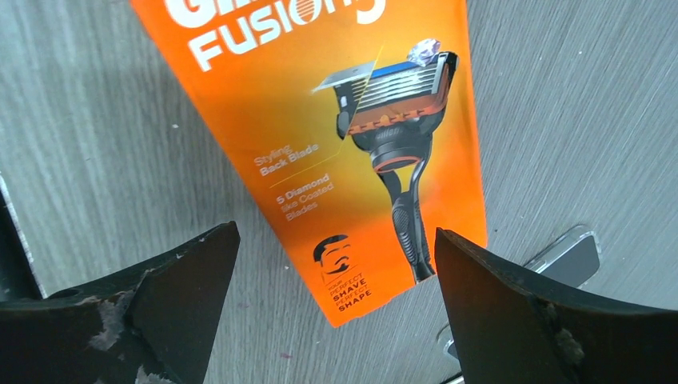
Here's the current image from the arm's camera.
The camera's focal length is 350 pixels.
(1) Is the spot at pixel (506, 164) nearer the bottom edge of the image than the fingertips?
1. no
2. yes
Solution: 1
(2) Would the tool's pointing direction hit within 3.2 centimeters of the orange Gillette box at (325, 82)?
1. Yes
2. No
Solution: 2
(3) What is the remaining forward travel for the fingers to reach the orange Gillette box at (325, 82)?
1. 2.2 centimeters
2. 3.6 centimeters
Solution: 1
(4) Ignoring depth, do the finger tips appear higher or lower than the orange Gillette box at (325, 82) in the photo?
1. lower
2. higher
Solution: 1
